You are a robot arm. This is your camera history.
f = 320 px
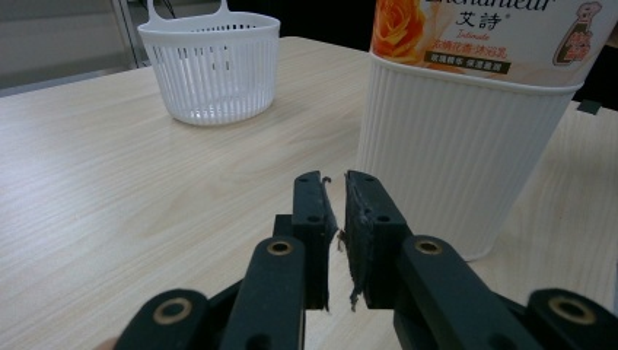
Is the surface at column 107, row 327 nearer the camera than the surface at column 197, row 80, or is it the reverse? The nearer one is the surface at column 107, row 327.
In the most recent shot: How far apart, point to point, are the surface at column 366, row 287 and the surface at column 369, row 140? ~5.0 inches
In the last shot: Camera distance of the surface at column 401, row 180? Maybe 7.6 inches.
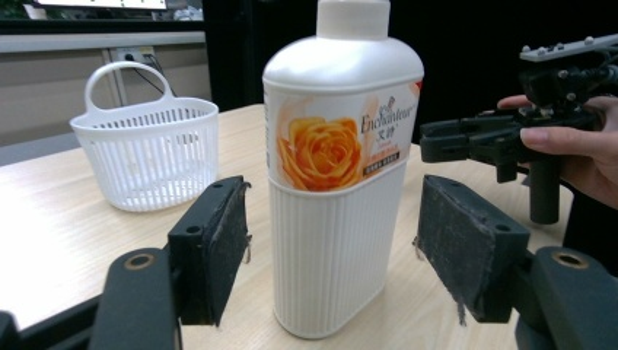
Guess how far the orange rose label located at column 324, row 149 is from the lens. Looks like 5.7 inches.
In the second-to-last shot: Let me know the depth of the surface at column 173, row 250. Approximately 7.9 inches.
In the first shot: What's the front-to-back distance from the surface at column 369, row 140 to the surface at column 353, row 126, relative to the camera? My estimate is 6.3 inches.
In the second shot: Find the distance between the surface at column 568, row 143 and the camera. Looks like 9.8 inches.
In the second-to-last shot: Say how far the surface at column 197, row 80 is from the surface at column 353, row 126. approx 6.7 inches
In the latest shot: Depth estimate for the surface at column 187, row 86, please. It's 69.6 inches away.
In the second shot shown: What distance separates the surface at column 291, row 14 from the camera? About 52.8 inches.
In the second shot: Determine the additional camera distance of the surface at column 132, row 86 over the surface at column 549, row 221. The surface at column 132, row 86 sits 49.3 inches further back.
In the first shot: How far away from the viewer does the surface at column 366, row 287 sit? Maybe 3.2 inches.
